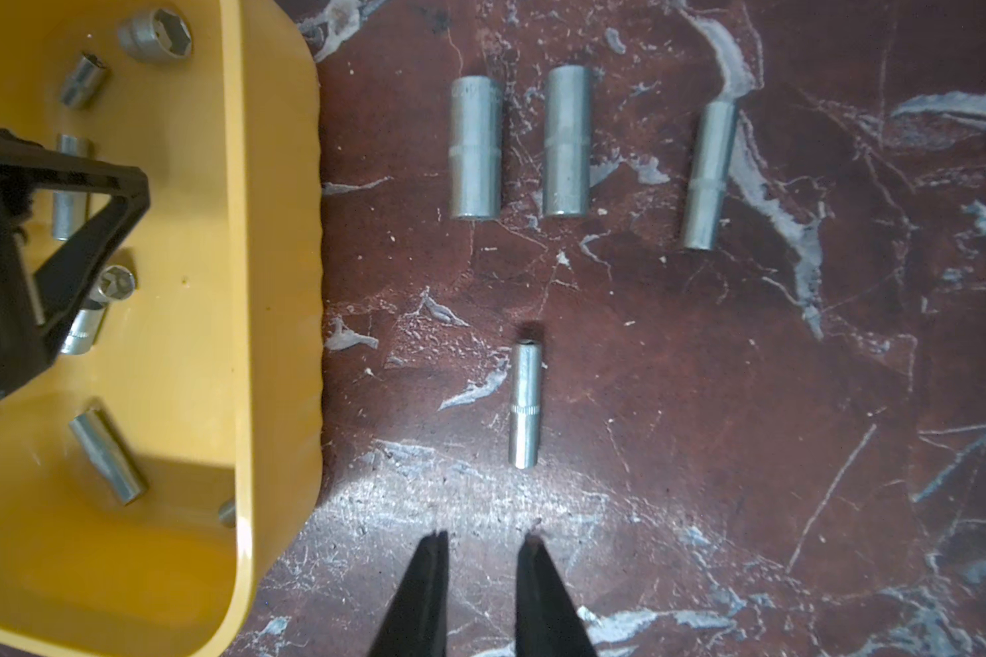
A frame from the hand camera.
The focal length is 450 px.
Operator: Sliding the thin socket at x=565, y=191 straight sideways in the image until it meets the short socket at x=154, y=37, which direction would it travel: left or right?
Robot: left
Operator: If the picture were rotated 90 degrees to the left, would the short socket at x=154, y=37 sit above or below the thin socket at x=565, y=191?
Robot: below
